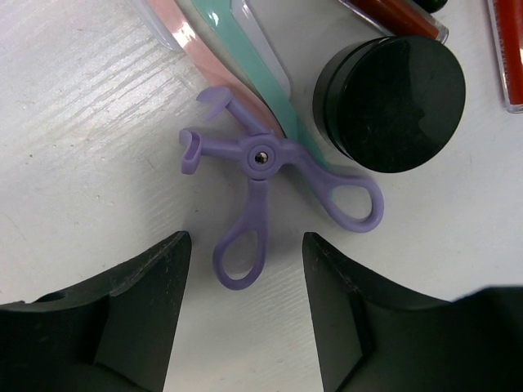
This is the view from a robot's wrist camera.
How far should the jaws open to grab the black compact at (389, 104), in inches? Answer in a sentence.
The width across the black compact at (389, 104) works out to 1.9 inches.
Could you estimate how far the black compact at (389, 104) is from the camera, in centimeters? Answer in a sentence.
The distance from the camera to the black compact at (389, 104) is 10.0 centimeters.
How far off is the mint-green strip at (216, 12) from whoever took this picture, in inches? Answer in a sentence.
In camera coordinates, the mint-green strip at (216, 12) has a depth of 4.4 inches.
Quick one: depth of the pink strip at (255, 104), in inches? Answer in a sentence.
Measured from the camera, the pink strip at (255, 104) is 5.0 inches away.
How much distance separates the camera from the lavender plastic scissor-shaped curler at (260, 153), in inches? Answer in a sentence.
The depth of the lavender plastic scissor-shaped curler at (260, 153) is 4.8 inches.
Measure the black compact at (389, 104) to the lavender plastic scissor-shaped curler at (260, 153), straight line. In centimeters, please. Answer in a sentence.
The black compact at (389, 104) and the lavender plastic scissor-shaped curler at (260, 153) sit about 4.8 centimeters from each other.
